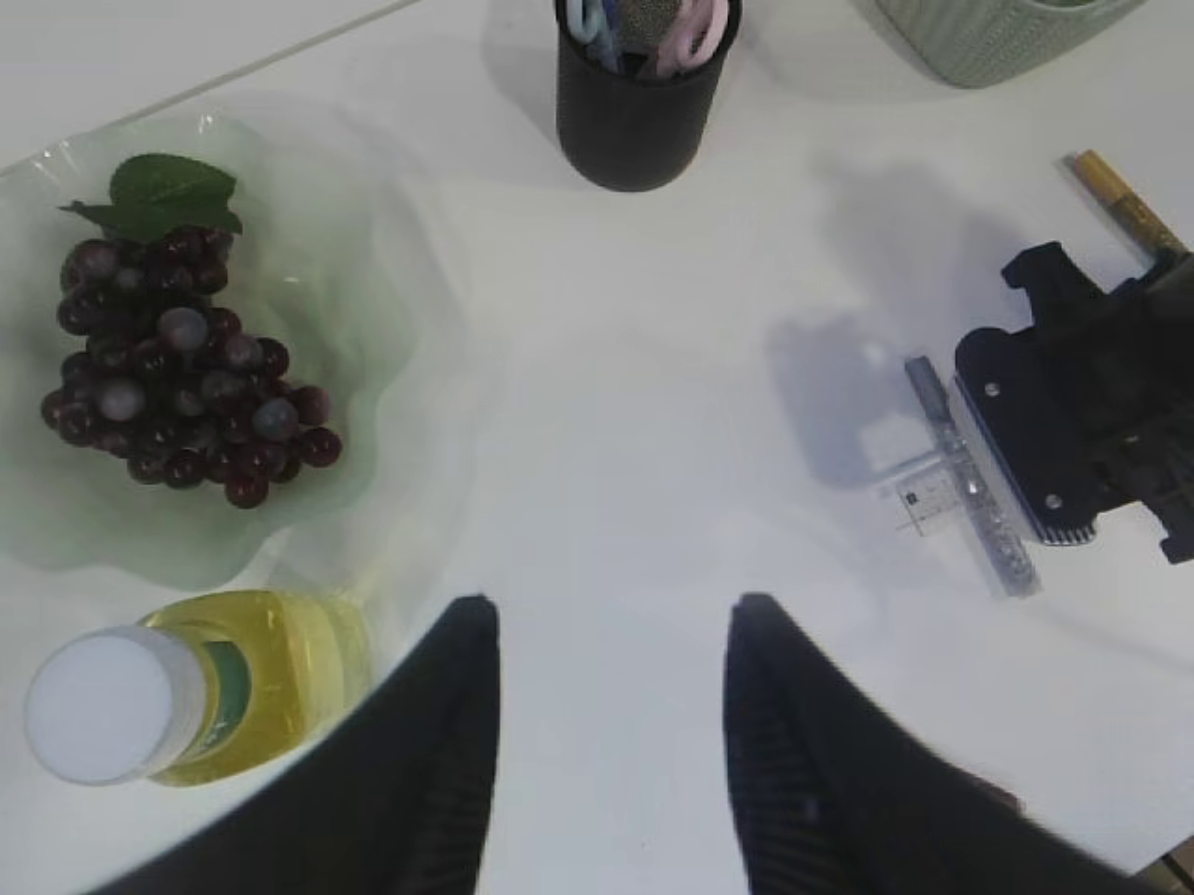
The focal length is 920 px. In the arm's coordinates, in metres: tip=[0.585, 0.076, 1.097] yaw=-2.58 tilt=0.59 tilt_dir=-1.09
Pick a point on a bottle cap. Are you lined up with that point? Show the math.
Bottle cap: at (99, 702)
Going straight down, the gripper lands at: (568, 628)
Offset right in the image ≈ -0.124 m
Offset up in the image ≈ -0.017 m
Image right, in the arm's axes = (cos(yaw), sin(yaw)) = (cos(-2.58), sin(-2.58)) = (-0.846, -0.533)
Image up, in the arm's axes = (-sin(yaw), cos(yaw)) = (0.533, -0.846)
Move = offset right * image right + offset up * image up = -0.124 * (-0.846, -0.533) + (-0.017) * (0.533, -0.846) = (0.096, 0.080) m
New position = tip + move = (0.585, 0.076) + (0.096, 0.080) = (0.681, 0.156) m
Distance to move = sqrt(0.096^2 + 0.080^2) = 0.125 m
Lined up (within 0.02 m)? 0.125 >= 0.02, so no
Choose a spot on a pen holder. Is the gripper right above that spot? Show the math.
Pen holder: at (646, 96)
Going straight down, the gripper lands at: (568, 628)
Offset right in the image ≈ 0.030 m
Offset up in the image ≈ 0.233 m
Image right, in the arm's axes = (cos(yaw), sin(yaw)) = (cos(-2.58), sin(-2.58)) = (-0.846, -0.533)
Image up, in the arm's axes = (-sin(yaw), cos(yaw)) = (0.533, -0.846)
Move = offset right * image right + offset up * image up = 0.030 * (-0.846, -0.533) + 0.233 * (0.533, -0.846) = (0.099, -0.213) m
New position = tip + move = (0.585, 0.076) + (0.099, -0.213) = (0.684, -0.137) m
Distance to move = sqrt(0.099^2 + (-0.213)^2) = 0.235 m
Lined up (within 0.02 m)? 0.235 >= 0.02, so no
